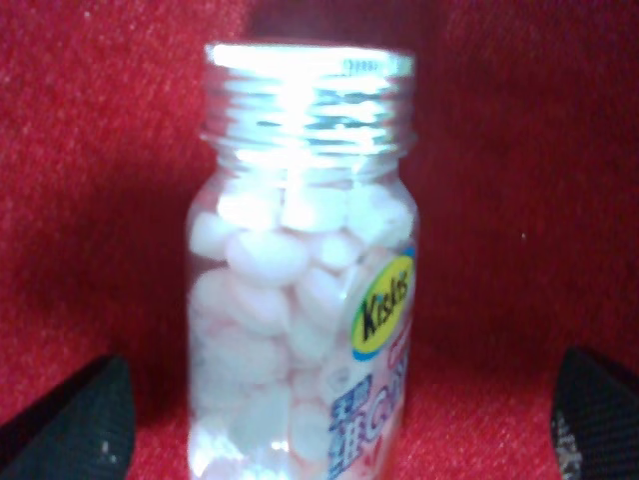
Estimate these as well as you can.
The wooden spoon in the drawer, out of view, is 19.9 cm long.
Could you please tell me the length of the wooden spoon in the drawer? 19.9 cm
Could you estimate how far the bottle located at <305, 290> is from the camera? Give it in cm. 8.5 cm
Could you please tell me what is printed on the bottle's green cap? The bottle's cap is actually silver, not green, and any print on it is too unclear to read.
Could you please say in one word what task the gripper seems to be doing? Grasping
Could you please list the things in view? Candy bottle, red fabric surface, dark gripper fingers
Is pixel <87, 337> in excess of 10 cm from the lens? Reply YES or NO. YES
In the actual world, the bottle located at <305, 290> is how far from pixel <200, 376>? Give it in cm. 2.4 cm
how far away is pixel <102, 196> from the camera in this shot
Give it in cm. 11.4 cm
